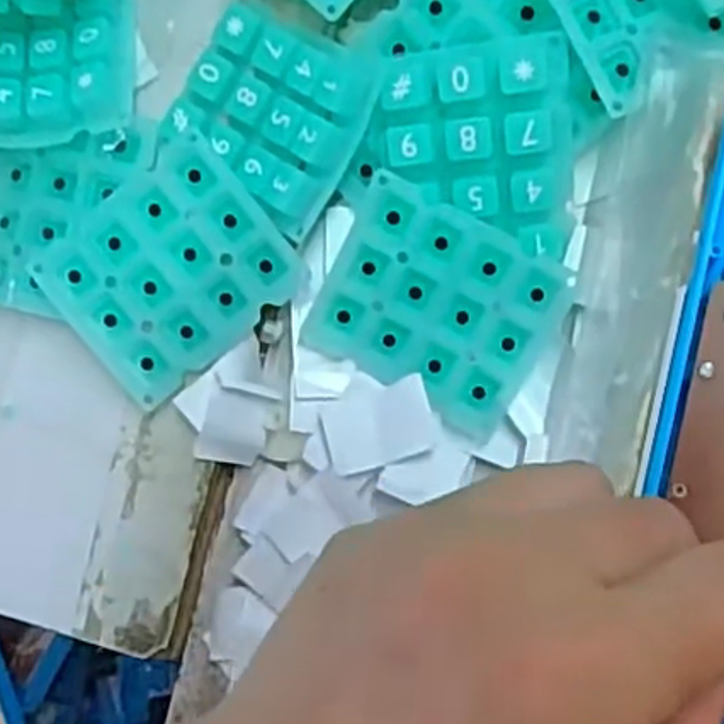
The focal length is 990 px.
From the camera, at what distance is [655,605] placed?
165 millimetres

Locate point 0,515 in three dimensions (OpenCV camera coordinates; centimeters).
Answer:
(-10.6, 4.5, 29.1)

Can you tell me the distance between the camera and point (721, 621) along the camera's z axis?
0.165 meters

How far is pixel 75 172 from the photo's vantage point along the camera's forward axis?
11.23 inches

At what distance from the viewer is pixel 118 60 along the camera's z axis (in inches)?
11.16

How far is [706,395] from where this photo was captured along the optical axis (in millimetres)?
228

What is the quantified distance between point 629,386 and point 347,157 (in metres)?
0.095

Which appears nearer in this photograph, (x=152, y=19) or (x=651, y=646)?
(x=651, y=646)

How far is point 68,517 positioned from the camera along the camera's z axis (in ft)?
0.933

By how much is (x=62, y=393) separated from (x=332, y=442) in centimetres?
8.1

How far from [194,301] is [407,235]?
2.38 inches

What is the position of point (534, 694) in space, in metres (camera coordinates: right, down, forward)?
(0.028, 0.054, 0.157)

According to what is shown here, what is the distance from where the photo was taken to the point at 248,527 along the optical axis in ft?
0.923

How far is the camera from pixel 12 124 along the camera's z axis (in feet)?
0.916

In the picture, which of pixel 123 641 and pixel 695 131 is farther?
pixel 123 641

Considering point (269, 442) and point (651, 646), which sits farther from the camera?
point (269, 442)

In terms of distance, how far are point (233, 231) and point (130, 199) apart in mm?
29

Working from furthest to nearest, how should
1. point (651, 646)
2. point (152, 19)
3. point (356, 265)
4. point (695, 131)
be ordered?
point (152, 19), point (356, 265), point (695, 131), point (651, 646)

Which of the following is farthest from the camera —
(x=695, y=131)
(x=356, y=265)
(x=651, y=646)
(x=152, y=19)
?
(x=152, y=19)

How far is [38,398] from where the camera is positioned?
11.42 inches

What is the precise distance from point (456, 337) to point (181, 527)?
0.093m

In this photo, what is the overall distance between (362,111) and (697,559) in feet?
0.483

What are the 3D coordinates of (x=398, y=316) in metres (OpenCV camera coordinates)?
(0.010, -0.012, 0.268)
